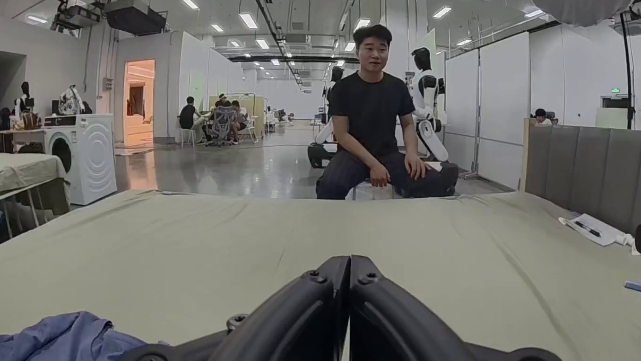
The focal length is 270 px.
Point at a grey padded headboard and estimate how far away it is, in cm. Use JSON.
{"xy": [578, 179], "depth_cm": 81.4}
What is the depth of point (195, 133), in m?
6.075
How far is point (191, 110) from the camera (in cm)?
577.8
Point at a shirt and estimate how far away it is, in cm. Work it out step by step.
Pixel: (370, 105)
Opposite edges: (350, 133), (401, 81)
Span in pixels = sqrt((401 - 350)^2 + (133 - 81)^2) = 73 px
Real span: about 45.0 cm
Distance = focal length * real span / span in pixels = 270 * 45.0 / 73 = 166.4 cm
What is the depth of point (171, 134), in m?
6.021
